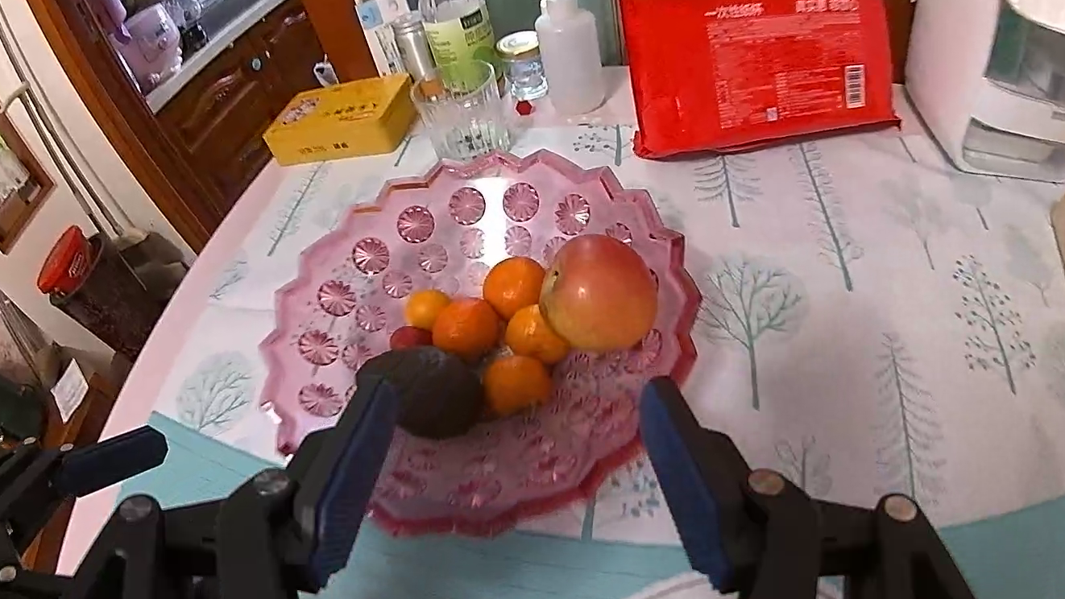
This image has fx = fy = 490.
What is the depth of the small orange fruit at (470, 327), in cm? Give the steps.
Physical span ≈ 4.2 cm
Edges: (437, 315), (497, 338)
Span in the image = √((497 - 437)² + (338 - 315)²) = 64 px
Depth = focal length · physical span / span in the image = 490 · 4.2 / 64 = 32.2 cm
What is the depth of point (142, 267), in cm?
118.1
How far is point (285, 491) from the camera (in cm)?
7.2
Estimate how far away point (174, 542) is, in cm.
5.7
